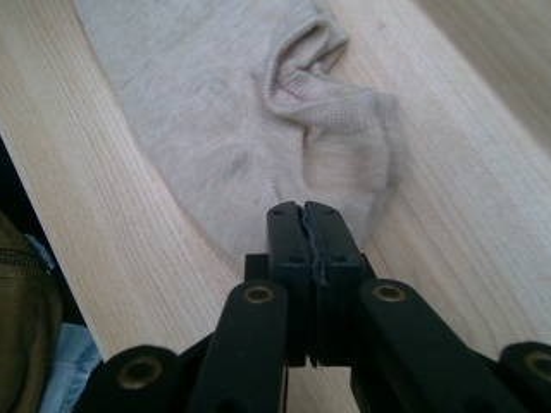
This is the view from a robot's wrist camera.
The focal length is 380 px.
| camera range to the spot at pixel column 496, row 300 | 12.5 centimetres. |
| depth to the spot at pixel column 250, row 62 | 15.1 centimetres. |
| the spot at pixel column 284, row 93 distance to camera | 14.6 centimetres. |
| larger camera distance the spot at pixel column 388, row 291 or the spot at pixel column 147, row 331 | The spot at pixel column 147, row 331. |
| depth to the spot at pixel column 210, row 296 | 13.9 centimetres. |
| the spot at pixel column 250, row 62 ↔ the spot at pixel column 496, row 300 distance | 12.5 centimetres. |
